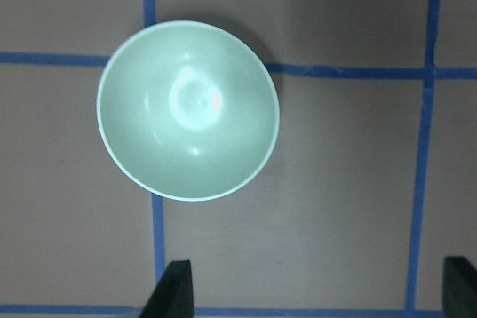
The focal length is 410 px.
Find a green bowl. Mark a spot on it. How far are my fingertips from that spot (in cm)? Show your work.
Where the fingertips would meet: at (315, 267), depth ~ 16.0 cm
Green bowl: at (188, 100), depth ~ 35.2 cm
Ahead = object depth - fingertip depth = 35.2 - 16.0 = 19.2 cm
Right of the fingertips ~ -9.3 cm
Down from the fingertips ~ -7.4 cm
Distance = sqrt(ahead**2 + right**2 + down**2) = sqrt(19.2**2 + (-9.3)**2 + (-7.4)**2) = 22.6 cm
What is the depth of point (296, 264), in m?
0.395
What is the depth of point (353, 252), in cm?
39.4
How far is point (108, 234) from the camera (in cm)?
38.3
